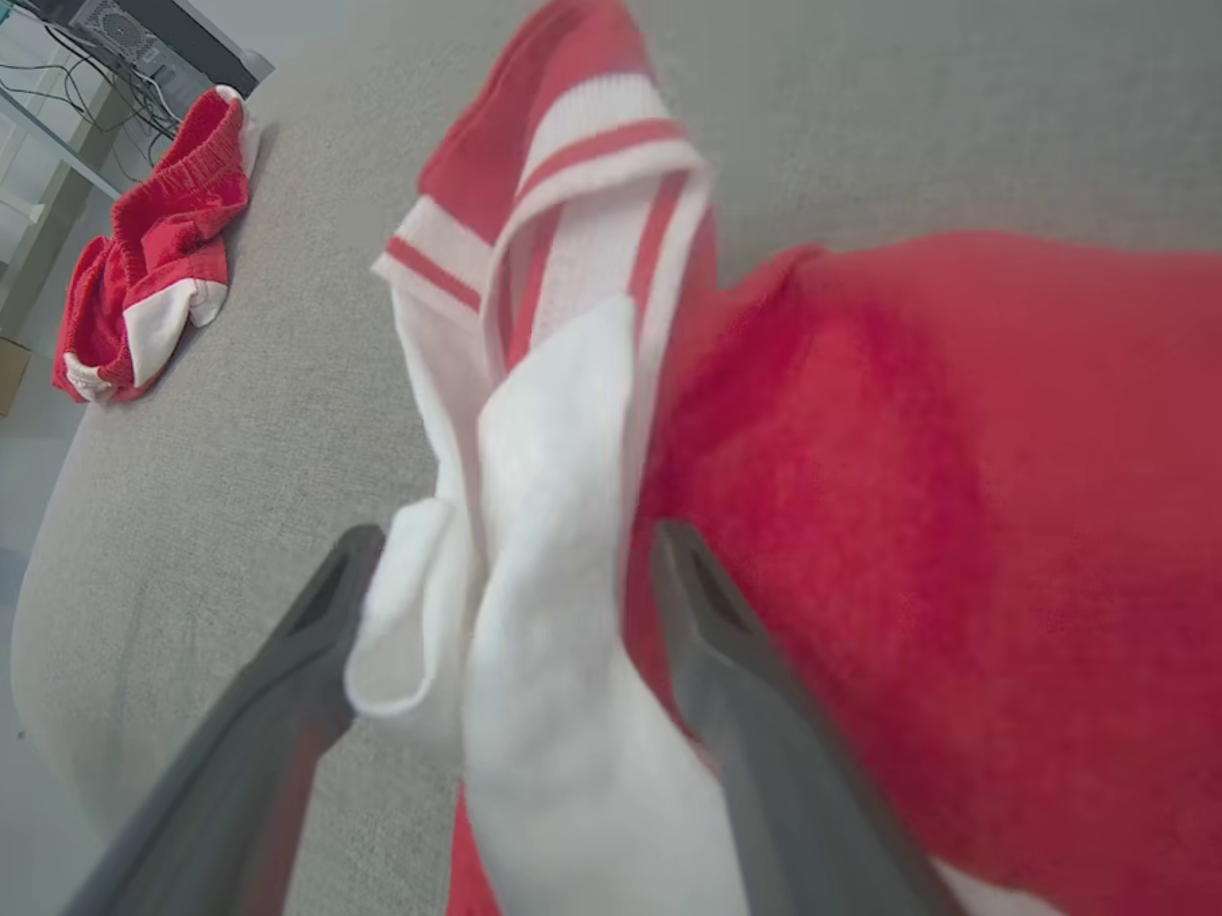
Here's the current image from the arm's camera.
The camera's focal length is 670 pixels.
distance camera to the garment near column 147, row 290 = 0.311 m.
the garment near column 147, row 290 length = 0.173 m.
